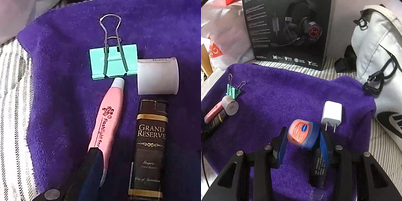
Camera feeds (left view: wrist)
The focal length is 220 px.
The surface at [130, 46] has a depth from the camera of 0.179m.
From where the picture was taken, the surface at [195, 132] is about 0.152m away.
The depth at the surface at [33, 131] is 0.137m.
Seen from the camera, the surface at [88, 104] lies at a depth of 0.179m.
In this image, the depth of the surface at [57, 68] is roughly 0.178m.
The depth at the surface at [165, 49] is 0.200m.
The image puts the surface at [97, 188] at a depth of 0.104m.
